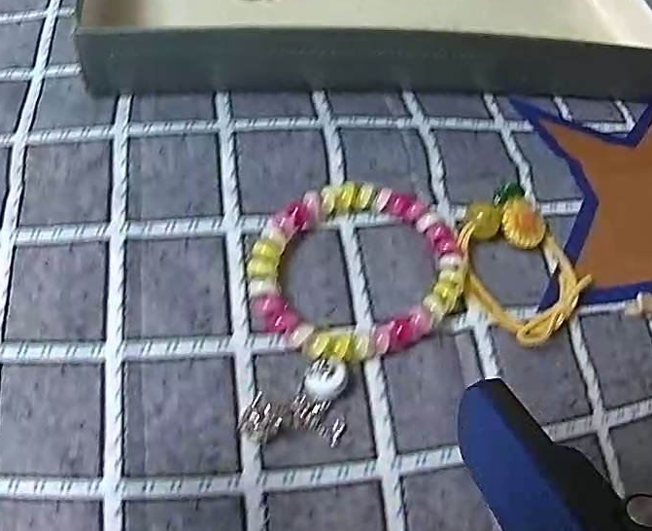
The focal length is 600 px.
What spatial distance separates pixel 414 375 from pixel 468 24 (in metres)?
0.18

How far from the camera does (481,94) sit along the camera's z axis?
10.00 inches

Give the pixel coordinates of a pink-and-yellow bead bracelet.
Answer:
(352, 273)

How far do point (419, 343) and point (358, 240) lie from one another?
0.04 metres

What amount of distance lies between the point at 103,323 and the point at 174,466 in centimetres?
5.0

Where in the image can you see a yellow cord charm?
(518,252)

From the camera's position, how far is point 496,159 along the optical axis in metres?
0.23

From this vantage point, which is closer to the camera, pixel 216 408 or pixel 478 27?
pixel 216 408

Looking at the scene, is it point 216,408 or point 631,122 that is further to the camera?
point 631,122

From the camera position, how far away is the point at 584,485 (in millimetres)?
80

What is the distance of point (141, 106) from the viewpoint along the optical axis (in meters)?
0.22

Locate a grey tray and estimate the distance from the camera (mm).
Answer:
(392, 76), 236 mm

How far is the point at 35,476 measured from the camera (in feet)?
0.49

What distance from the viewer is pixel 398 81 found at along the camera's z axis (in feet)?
0.78

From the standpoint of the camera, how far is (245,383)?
175 mm

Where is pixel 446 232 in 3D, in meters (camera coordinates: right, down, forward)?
(0.042, -0.011, 0.204)

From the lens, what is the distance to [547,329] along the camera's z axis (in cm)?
19.1

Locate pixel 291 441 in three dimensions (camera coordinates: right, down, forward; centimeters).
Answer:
(-0.9, 5.1, 16.9)

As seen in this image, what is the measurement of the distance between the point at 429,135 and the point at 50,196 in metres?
0.15

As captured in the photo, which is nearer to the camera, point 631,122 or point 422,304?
point 422,304
